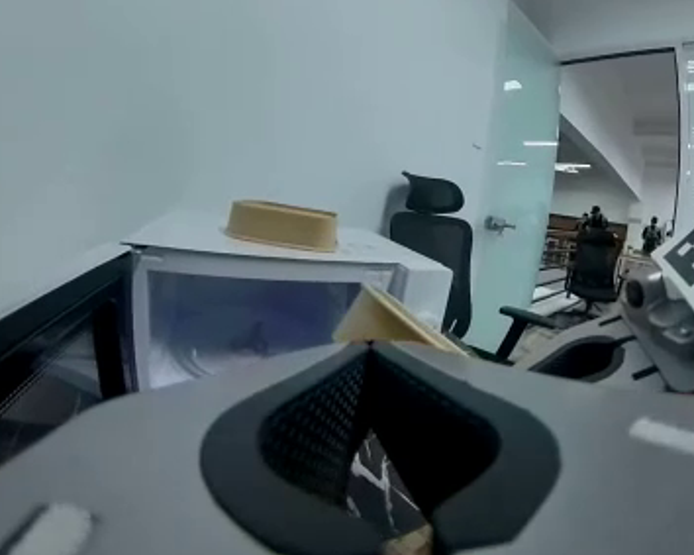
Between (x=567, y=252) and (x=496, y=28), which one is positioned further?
(x=567, y=252)

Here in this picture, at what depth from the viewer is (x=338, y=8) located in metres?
0.81

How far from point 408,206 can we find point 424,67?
674 mm

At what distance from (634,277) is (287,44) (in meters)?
1.09

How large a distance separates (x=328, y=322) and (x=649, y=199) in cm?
601.1

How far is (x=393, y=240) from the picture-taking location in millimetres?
1012

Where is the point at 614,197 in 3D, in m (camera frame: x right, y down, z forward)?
(4.566, -1.131, 3.763)

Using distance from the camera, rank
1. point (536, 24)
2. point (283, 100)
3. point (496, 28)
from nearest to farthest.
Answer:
1. point (283, 100)
2. point (496, 28)
3. point (536, 24)

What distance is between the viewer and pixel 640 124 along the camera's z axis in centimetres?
305.0

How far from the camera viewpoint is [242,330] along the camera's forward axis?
57.5 centimetres

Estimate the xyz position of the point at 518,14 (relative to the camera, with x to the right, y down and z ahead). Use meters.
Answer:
(1.091, -1.627, 1.206)

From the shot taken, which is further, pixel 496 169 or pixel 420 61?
pixel 496 169

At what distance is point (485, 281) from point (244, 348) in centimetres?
147.4

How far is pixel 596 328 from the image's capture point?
16.6 cm

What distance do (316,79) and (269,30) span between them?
0.770 feet

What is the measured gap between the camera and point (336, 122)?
973 mm

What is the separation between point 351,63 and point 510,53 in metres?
1.16

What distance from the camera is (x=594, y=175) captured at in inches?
149.06

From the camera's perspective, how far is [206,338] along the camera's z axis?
0.52 meters

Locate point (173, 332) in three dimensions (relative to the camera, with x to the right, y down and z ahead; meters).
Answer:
(-0.306, 0.107, 0.506)

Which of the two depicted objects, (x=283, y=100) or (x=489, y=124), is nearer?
(x=283, y=100)

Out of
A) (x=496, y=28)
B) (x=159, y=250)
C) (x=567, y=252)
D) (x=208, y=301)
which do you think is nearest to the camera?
(x=159, y=250)

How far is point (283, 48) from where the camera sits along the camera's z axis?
78.8 cm
